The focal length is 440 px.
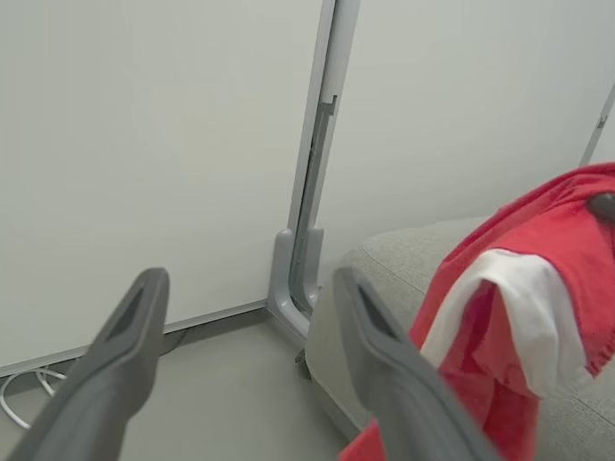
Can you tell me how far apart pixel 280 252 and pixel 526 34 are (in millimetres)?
741

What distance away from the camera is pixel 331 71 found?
2.554 ft

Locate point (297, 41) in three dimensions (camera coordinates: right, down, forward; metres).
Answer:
(-0.017, -0.305, 0.711)

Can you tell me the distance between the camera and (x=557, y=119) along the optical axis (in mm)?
1266

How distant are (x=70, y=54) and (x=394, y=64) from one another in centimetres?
56.7

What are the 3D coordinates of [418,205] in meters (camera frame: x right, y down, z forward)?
(0.266, -0.060, 1.085)

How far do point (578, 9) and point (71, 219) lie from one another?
1211 mm

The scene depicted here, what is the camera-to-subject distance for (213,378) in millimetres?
784

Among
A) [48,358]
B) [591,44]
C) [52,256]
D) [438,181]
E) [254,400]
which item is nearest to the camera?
[52,256]

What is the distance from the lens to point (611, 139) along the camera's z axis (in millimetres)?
1390

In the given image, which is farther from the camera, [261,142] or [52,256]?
[261,142]

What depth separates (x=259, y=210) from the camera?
807mm

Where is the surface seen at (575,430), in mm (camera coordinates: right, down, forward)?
(228, 171, 378)

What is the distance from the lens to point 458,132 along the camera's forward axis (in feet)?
3.426

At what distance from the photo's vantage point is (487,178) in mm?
1201

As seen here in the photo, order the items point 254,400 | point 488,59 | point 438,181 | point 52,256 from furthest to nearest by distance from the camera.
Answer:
point 438,181 > point 488,59 > point 254,400 > point 52,256

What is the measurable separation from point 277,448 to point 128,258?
0.390 m

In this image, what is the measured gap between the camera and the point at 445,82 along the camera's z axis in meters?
0.946

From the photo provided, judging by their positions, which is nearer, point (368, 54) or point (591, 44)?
point (368, 54)

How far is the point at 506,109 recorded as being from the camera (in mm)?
1109

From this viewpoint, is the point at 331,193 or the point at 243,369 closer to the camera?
the point at 243,369

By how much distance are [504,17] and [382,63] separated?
33.4 cm

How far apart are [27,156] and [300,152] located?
44.8 centimetres
